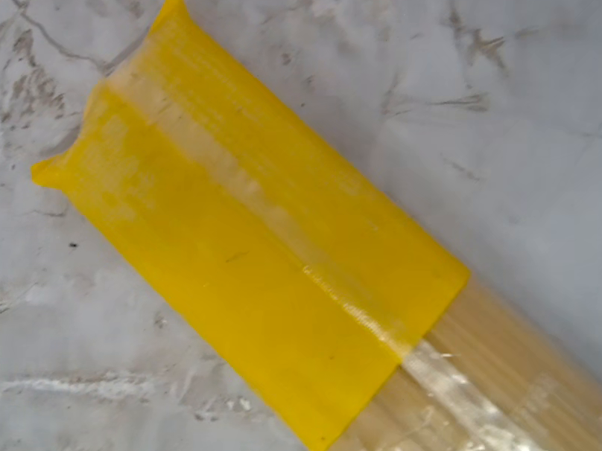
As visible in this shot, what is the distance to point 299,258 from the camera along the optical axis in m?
0.173

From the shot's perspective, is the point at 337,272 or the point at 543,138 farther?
the point at 543,138

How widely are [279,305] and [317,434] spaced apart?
1.63 inches

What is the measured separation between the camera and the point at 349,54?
8.10 inches

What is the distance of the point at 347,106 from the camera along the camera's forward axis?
0.204m

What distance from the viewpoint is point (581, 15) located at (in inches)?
7.70

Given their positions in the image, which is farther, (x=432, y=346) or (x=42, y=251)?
(x=42, y=251)

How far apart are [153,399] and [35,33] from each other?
0.164 m

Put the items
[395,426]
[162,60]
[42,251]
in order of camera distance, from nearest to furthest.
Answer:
[395,426] → [162,60] → [42,251]

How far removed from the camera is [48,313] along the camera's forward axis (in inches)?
8.31

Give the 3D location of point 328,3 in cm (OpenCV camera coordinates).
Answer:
(1.1, -8.6, 20.9)

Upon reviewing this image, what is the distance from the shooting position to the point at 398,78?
0.664 ft

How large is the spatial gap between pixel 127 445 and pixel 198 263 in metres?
0.082

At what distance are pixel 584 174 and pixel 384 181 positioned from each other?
0.236 ft

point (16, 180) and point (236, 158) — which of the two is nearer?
point (236, 158)

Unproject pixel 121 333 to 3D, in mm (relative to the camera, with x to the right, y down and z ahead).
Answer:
(-75, 42, 206)

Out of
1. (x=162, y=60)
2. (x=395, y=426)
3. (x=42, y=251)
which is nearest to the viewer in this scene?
(x=395, y=426)

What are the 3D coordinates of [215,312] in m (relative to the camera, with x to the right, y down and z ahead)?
(-0.030, 0.029, 0.174)

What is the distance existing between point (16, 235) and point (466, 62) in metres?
0.201

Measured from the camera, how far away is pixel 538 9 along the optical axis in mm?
198

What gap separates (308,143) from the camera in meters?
0.183

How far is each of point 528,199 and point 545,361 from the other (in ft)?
0.188

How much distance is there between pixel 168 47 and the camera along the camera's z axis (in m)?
0.193
